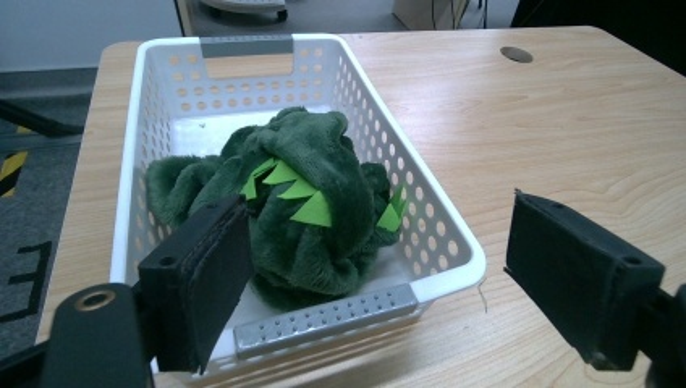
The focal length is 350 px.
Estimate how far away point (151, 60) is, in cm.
28.1
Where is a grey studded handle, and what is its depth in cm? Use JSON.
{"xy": [301, 327], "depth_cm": 14.6}
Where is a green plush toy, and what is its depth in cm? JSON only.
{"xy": [322, 207], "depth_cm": 16.4}
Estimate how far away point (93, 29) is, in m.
1.161
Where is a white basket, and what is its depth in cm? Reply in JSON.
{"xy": [190, 109], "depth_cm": 32.6}
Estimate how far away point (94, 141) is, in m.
0.305
